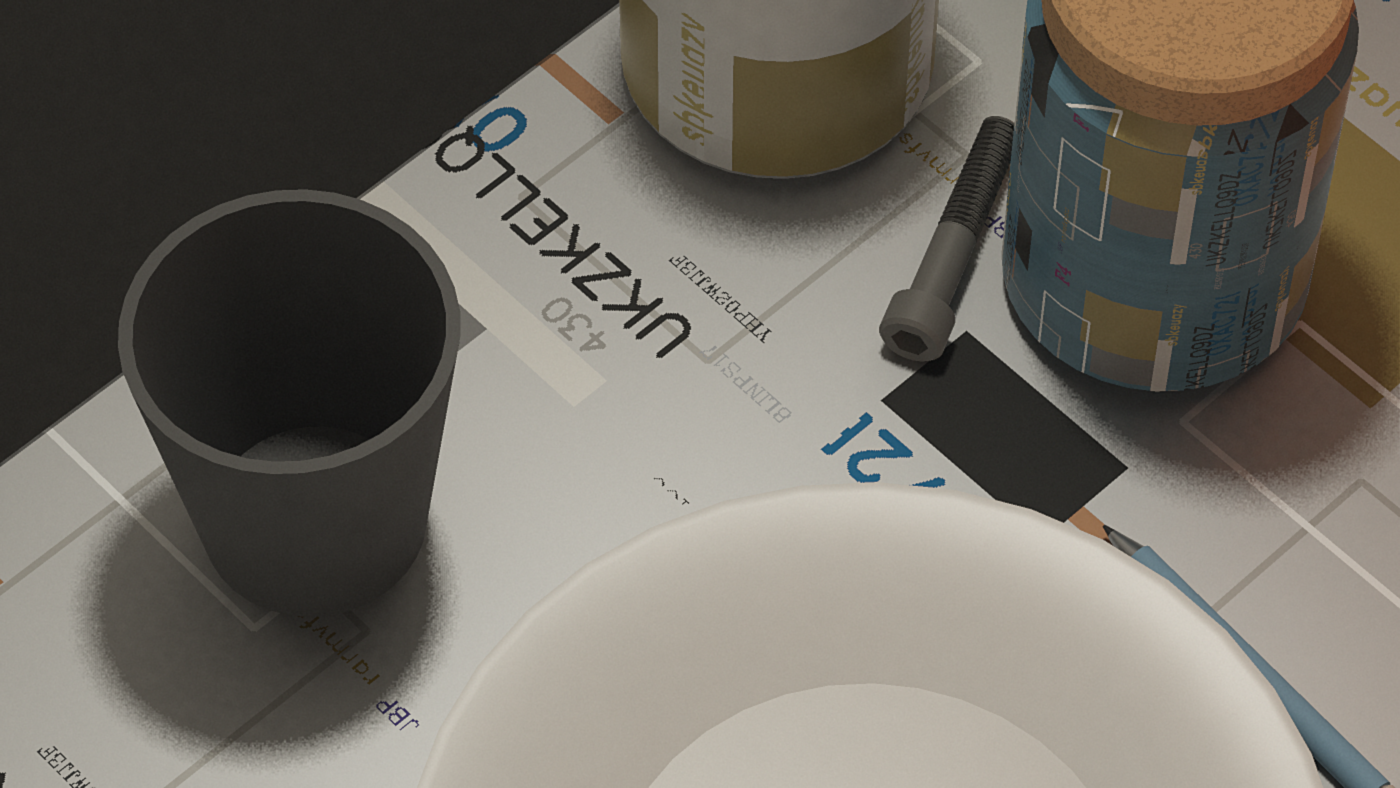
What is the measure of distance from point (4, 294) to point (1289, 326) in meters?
0.63

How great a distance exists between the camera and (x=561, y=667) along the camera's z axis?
0.97 metres

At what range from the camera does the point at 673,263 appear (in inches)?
41.27

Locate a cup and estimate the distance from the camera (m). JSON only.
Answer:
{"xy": [297, 378], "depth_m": 1.007}

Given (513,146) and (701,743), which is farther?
(513,146)

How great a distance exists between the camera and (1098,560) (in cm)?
98.4

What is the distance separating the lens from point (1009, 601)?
98.5 centimetres

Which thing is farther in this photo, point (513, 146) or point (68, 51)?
point (68, 51)

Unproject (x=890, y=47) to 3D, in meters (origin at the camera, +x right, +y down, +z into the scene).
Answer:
(0.043, -0.078, 1.030)

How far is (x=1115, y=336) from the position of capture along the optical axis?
100.8 centimetres

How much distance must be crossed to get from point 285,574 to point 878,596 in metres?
0.13

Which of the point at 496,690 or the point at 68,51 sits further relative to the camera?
the point at 68,51

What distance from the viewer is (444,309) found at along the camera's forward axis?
950 millimetres

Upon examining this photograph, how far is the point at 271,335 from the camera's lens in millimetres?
994

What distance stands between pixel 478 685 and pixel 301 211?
0.11m

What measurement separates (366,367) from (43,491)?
3.13 inches

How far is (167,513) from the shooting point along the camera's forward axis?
3.318ft

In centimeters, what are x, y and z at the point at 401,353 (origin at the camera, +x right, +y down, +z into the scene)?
(-6.5, -0.9, 98.7)
